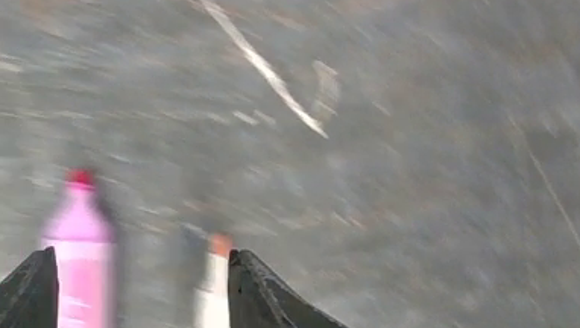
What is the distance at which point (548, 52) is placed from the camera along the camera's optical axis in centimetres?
27.1

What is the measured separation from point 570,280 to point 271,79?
13.6 cm

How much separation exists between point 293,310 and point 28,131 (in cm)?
15.7

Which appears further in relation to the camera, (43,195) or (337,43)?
(337,43)

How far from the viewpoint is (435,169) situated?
0.853ft

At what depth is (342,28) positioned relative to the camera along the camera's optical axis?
0.830 feet

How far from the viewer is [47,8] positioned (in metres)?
0.228

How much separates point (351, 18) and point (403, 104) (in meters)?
0.037

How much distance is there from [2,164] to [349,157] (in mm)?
128

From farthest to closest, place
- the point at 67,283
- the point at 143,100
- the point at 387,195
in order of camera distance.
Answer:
the point at 387,195 → the point at 143,100 → the point at 67,283

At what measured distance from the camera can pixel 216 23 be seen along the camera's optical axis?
0.795 ft

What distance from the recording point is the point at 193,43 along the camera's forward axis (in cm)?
24.0

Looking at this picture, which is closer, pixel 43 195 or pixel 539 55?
pixel 43 195

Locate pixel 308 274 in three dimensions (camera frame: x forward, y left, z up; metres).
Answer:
(0.248, -0.006, -0.041)

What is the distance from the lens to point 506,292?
26.5 centimetres

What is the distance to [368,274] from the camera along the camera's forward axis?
253mm

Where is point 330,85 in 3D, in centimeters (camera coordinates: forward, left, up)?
(25.2, -1.3, 2.9)

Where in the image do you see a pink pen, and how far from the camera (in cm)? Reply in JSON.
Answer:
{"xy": [79, 309], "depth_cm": 21.6}
